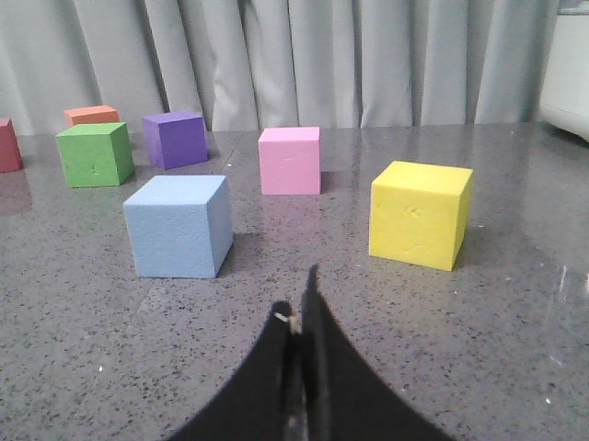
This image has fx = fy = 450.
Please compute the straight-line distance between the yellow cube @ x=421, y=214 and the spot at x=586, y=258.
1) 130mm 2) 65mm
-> 1
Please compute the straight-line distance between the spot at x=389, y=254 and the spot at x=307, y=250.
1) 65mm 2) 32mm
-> 1
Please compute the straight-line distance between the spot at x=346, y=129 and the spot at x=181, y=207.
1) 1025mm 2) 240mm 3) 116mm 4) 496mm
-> 4
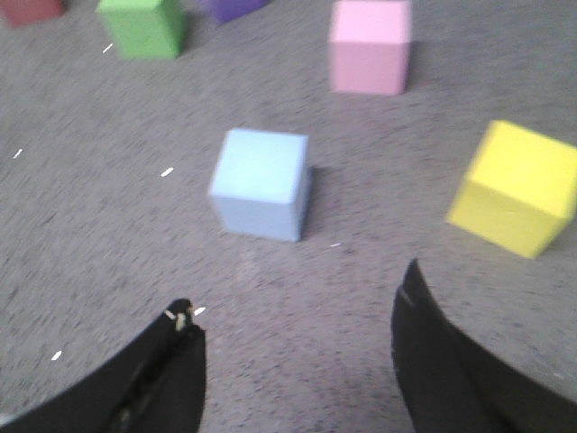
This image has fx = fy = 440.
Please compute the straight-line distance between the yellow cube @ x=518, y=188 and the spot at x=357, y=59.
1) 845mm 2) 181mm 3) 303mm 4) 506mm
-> 2
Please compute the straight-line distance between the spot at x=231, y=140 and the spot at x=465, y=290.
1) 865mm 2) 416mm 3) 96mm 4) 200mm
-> 4
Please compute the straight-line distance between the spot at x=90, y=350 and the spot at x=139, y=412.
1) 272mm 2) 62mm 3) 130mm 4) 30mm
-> 1
